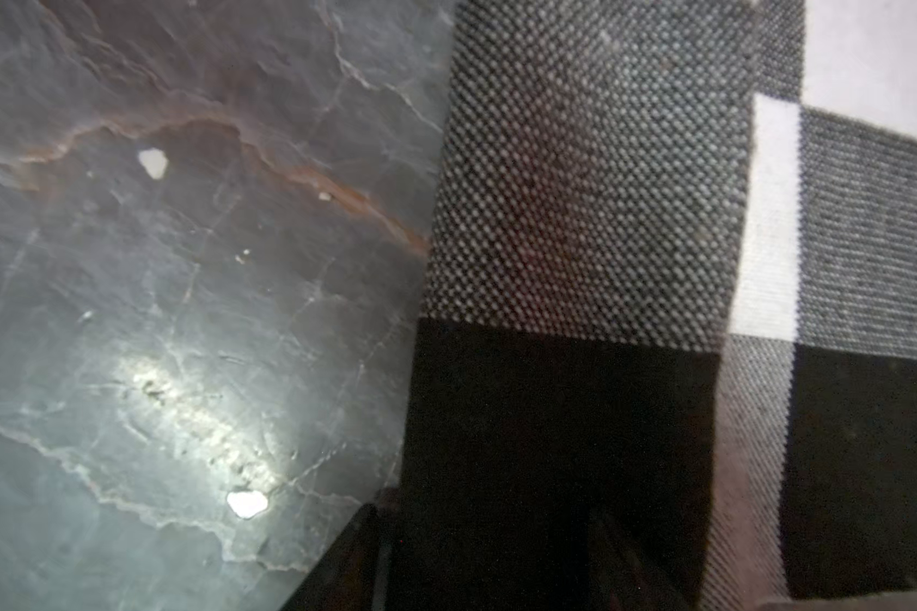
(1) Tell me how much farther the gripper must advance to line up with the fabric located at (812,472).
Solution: Along where the gripper points, the separation between its tips and the fabric located at (812,472) is 1.9 cm.
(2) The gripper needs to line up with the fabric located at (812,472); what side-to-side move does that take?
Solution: The left/right gap between the gripper fingers and the fabric located at (812,472) measures 10.1 cm to the right.
